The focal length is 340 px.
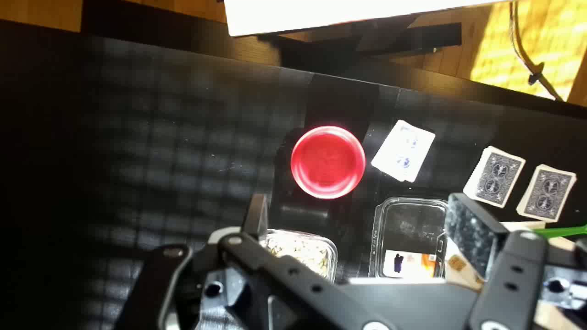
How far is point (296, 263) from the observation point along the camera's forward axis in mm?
95

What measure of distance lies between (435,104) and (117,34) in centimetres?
73.0

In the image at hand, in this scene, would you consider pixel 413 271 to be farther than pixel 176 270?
Yes

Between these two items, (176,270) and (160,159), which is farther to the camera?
(160,159)

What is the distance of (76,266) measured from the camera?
69.3 cm

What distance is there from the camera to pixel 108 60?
0.61m

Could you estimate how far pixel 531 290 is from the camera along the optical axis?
0.277 feet

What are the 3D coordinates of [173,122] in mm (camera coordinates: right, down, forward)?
(-224, -83, 616)

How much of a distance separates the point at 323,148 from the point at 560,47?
888 mm

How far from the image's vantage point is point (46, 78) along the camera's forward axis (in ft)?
2.05

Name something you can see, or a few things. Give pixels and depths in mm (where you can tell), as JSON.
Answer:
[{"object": "clear plastic lid", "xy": [406, 224]}, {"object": "pink-red bowl", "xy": [327, 162], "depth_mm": 599}]

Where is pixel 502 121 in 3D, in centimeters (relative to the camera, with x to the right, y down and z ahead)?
(34.0, -7.6, 55.5)

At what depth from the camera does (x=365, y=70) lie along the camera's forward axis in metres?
0.66

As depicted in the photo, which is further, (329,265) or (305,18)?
(329,265)

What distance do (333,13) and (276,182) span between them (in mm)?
302

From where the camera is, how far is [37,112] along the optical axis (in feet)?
2.10

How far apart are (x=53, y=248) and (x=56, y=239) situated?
22mm

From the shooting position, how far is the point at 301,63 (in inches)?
27.56
